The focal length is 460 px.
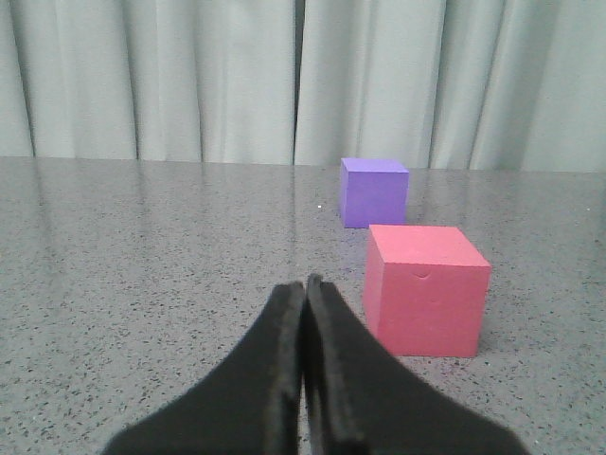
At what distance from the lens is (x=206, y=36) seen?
0.674 metres

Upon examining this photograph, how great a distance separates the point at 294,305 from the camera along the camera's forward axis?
0.104 m

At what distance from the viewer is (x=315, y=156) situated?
28.60 inches

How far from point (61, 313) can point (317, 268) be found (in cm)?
18.9

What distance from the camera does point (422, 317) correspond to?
269mm

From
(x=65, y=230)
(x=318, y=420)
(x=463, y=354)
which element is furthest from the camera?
(x=65, y=230)

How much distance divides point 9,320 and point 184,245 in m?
0.151

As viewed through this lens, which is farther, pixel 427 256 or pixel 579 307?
pixel 579 307

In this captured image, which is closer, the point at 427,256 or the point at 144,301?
the point at 427,256

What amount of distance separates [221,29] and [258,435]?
684 millimetres

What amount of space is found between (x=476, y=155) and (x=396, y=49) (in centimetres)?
20.9

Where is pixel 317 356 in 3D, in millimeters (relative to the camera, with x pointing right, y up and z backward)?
(3, -29, -91)

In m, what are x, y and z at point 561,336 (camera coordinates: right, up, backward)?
(0.166, -0.083, -0.302)

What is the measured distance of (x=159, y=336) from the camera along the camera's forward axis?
28.8 cm

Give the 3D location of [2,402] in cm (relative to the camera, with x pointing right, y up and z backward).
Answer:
(-15.0, -9.7, -23.2)

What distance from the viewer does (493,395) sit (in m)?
0.247

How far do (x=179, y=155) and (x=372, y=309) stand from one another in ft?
1.659

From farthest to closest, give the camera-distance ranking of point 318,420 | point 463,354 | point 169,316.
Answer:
1. point 169,316
2. point 463,354
3. point 318,420

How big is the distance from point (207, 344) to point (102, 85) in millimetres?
525

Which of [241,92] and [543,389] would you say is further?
[241,92]

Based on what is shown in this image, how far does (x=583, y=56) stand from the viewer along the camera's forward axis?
0.687m

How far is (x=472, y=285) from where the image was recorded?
0.856ft

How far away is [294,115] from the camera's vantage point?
2.324 feet
